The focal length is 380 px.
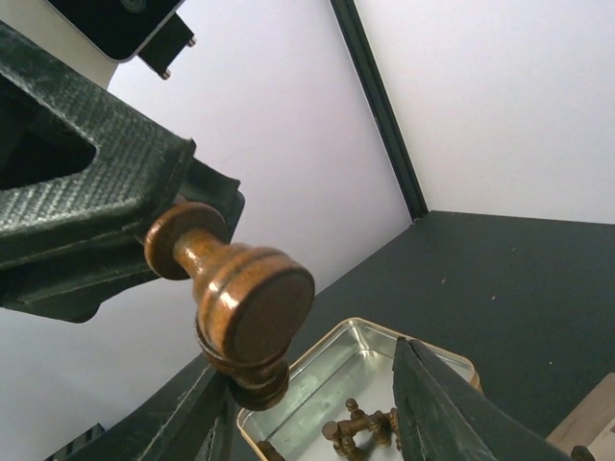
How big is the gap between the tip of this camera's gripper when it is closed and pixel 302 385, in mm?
374

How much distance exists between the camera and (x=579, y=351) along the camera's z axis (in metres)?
0.354

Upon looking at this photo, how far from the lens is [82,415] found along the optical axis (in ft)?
1.927

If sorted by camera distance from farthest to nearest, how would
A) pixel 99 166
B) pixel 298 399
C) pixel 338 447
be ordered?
pixel 298 399 > pixel 338 447 > pixel 99 166

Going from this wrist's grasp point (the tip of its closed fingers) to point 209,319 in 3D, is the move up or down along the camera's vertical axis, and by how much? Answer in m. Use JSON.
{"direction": "up", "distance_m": 0.022}

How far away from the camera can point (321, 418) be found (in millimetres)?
414

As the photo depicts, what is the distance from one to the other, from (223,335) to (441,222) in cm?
73.2

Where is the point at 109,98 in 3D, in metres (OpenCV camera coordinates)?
(-0.038, -0.026, 0.073)

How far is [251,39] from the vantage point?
650mm

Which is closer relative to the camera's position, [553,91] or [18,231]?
[18,231]

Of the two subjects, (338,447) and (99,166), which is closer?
(99,166)

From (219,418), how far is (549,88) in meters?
0.598

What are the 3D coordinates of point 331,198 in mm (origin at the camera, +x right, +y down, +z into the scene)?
(55, -66, 752)

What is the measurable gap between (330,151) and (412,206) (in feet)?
0.758

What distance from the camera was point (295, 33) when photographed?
2.244 feet

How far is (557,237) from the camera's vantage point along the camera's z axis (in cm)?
52.7

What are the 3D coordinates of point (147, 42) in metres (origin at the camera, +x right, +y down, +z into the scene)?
(-0.058, -0.071, 0.139)

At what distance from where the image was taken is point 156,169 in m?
0.062

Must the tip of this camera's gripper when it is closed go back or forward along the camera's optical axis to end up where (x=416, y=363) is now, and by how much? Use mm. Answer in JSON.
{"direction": "back", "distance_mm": 18}

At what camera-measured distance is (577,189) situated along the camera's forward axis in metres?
0.541

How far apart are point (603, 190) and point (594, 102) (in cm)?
12.4

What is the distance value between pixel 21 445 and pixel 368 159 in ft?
2.496

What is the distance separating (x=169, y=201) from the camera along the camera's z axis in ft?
0.207

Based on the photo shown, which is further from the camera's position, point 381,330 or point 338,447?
point 381,330

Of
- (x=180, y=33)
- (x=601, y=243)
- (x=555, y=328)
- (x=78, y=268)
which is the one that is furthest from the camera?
(x=601, y=243)

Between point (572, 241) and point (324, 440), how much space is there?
1.370ft

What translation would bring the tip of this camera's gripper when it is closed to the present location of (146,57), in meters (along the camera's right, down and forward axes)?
(-0.063, -0.100, 0.047)
